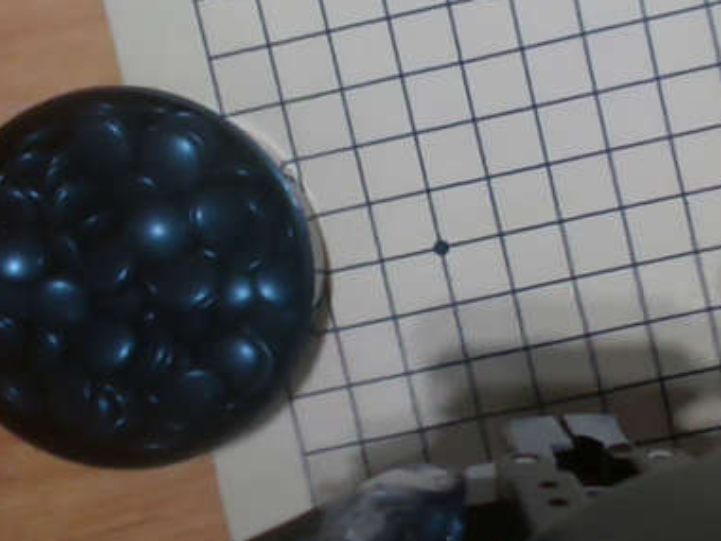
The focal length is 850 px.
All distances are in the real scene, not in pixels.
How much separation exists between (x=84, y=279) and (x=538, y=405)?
17.3 cm

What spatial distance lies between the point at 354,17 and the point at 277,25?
3.0cm

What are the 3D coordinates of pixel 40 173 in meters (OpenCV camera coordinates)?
(-0.109, -0.034, 0.302)

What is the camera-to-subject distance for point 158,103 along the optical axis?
0.29m

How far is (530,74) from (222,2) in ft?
0.40

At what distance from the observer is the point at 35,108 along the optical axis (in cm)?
29.7

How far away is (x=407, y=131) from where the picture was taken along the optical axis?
1.076 ft

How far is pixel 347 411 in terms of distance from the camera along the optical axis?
13.26 inches

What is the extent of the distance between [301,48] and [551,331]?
0.15 metres

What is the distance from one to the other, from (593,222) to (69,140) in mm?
192

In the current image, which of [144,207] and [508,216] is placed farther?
[508,216]

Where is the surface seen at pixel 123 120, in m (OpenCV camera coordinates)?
(-0.080, -0.051, 0.297)

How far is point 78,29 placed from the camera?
338mm

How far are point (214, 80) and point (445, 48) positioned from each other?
90 millimetres

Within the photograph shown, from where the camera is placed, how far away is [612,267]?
12.75 inches

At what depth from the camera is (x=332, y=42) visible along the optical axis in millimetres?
329

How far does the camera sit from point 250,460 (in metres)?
0.34

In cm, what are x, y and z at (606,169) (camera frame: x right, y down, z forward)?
(9.4, -3.9, 32.2)

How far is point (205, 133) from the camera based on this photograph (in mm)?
293

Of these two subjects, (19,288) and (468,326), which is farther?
(468,326)
